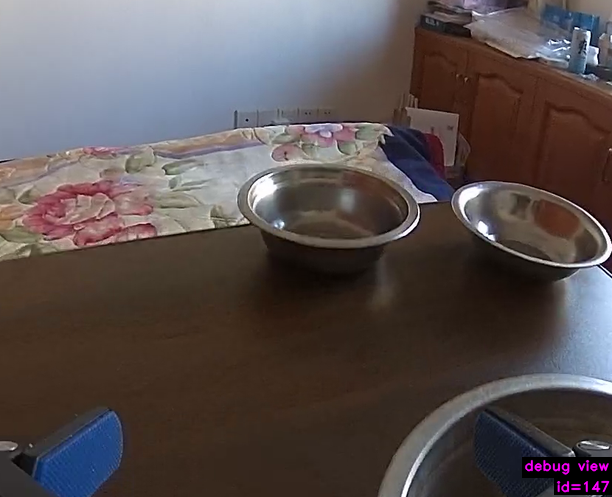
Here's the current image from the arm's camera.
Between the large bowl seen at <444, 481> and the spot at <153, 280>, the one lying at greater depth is the spot at <153, 280>.
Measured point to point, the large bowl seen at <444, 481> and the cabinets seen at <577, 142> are five feet apart.
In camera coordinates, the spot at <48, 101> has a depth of six feet.
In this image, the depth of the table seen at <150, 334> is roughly one foot.
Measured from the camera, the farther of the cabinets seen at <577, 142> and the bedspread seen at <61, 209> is the cabinets.
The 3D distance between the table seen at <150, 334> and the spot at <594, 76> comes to five feet.
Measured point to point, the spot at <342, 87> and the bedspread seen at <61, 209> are five feet apart.
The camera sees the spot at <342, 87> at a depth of seven feet.
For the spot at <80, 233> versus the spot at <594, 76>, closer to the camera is the spot at <80, 233>.
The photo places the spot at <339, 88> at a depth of seven feet.
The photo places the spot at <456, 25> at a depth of six feet.
